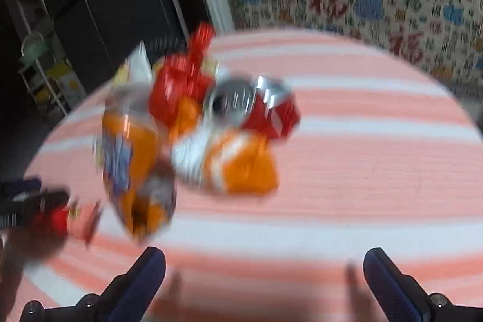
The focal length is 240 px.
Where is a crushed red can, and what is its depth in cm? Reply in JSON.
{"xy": [260, 104], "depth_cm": 19.3}
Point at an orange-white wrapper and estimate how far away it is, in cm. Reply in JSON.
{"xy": [227, 161], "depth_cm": 16.1}
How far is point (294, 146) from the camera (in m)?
0.200
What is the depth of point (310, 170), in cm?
18.0
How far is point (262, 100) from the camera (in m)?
0.196
